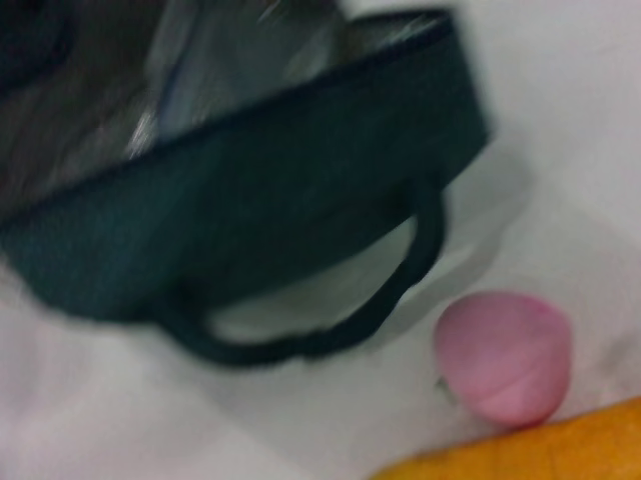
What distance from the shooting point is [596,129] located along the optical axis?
37.7cm

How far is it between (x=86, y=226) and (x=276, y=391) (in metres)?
0.163

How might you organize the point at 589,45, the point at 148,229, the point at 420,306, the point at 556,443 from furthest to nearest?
the point at 589,45
the point at 420,306
the point at 556,443
the point at 148,229

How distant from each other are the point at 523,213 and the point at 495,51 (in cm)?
13.2

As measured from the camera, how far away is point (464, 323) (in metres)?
0.306

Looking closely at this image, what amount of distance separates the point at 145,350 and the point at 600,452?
0.831 feet

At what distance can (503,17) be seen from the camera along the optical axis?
17.23 inches

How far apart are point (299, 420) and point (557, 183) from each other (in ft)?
0.671

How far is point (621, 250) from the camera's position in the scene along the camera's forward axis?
1.107 ft

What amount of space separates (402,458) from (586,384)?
10.0 cm

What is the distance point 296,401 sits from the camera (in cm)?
33.7

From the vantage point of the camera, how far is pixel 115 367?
369 mm

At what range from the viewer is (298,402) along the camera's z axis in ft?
1.103

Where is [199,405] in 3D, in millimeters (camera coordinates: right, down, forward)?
(-73, 93, 347)

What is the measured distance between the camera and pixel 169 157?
0.711 ft

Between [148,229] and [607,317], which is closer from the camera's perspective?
[148,229]

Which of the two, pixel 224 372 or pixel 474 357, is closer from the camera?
pixel 474 357

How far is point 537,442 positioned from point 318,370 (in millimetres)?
119

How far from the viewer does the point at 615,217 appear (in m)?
0.347

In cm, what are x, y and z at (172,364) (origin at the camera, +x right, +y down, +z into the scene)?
(-9.2, 7.3, 36.3)

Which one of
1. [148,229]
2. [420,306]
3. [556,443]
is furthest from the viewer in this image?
[420,306]

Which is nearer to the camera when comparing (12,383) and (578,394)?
(578,394)

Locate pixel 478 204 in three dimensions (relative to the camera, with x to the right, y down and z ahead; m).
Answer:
(0.091, -0.023, 0.368)
